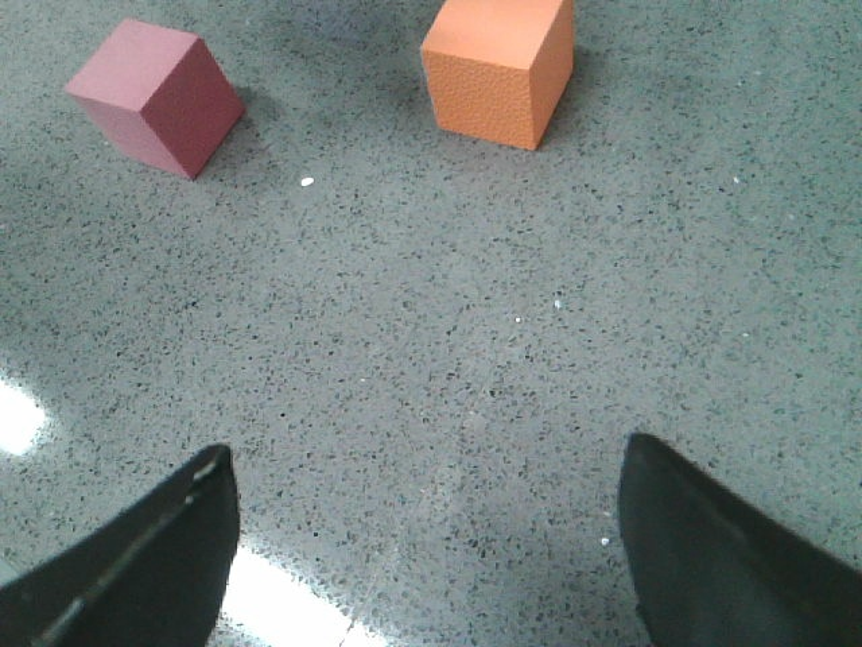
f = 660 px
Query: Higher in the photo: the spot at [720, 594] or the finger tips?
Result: the finger tips
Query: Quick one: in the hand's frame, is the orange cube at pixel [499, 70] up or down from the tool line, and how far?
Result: 6.5 cm up
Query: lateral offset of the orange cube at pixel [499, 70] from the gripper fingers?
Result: 3.1 cm to the right
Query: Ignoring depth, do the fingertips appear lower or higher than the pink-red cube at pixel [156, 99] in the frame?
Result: lower
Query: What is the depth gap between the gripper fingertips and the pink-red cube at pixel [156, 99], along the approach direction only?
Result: approximately 28.1 cm
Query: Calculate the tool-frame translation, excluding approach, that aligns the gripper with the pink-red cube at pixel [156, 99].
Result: 15.2 cm to the left, 5.0 cm up
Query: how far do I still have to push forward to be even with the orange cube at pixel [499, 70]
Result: approximately 25.0 cm
